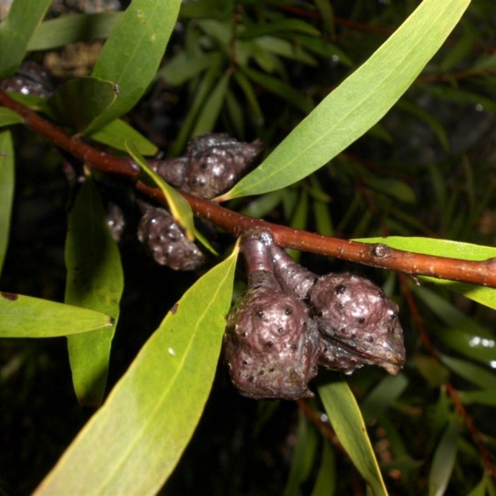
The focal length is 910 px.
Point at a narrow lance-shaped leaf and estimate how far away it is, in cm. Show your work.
Position in the image: (91, 291)
Endpoints: (89, 177), (93, 406)
Apparent size = √((93 - 89)² + (406 - 177)²) = 229 px
Real size ≈ 6.2 cm
Depth = focal length × real size / apparent size = 910 × 6.2 / 229 = 24.6 cm
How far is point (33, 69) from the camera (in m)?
0.30
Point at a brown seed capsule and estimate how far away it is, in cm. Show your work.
Position in the image: (270, 334)
Endpoints: (252, 234), (279, 397)
Apparent size = √((279 - 252)² + (397 - 234)²) = 165 px
Real size ≈ 3.7 cm
Depth = focal length × real size / apparent size = 910 × 3.7 / 165 = 20.4 cm
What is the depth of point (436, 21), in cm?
20.8
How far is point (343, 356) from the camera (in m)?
0.22
